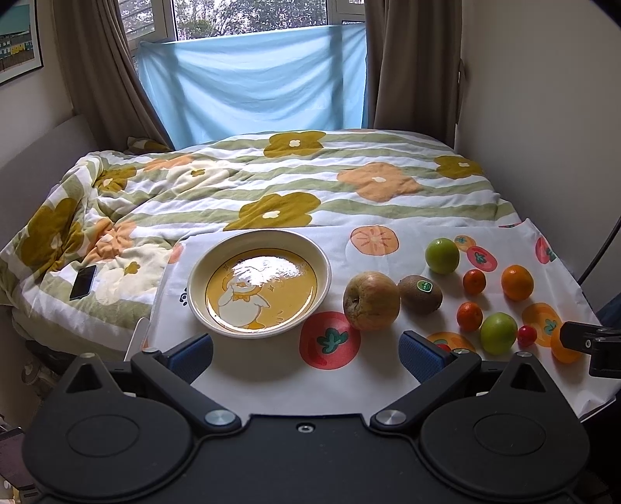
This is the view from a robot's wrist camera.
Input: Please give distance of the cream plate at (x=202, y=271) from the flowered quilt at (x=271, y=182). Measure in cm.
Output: I'd say 67.7 cm.
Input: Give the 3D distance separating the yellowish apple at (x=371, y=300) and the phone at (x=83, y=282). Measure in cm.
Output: Looks like 84.0 cm.
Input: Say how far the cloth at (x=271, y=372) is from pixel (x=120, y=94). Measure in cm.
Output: About 173.3 cm, straight-line.
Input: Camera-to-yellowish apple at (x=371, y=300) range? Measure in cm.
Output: The yellowish apple at (x=371, y=300) sits about 31.3 cm away.
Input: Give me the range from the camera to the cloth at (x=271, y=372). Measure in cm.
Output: 32.1 cm.
